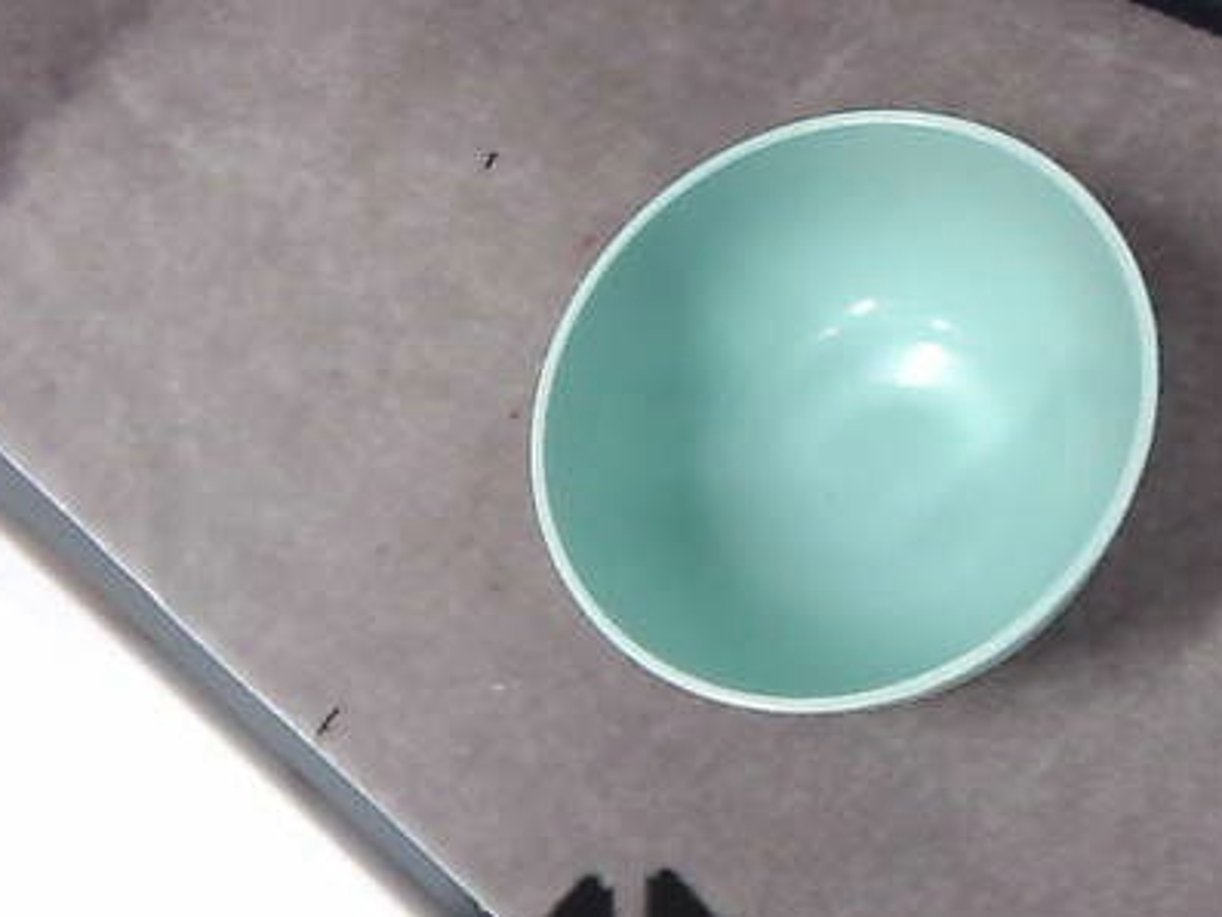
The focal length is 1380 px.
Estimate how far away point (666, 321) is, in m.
0.298
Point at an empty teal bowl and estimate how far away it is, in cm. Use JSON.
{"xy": [844, 407], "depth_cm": 31.2}
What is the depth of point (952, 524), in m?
0.296
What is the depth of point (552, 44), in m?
0.379
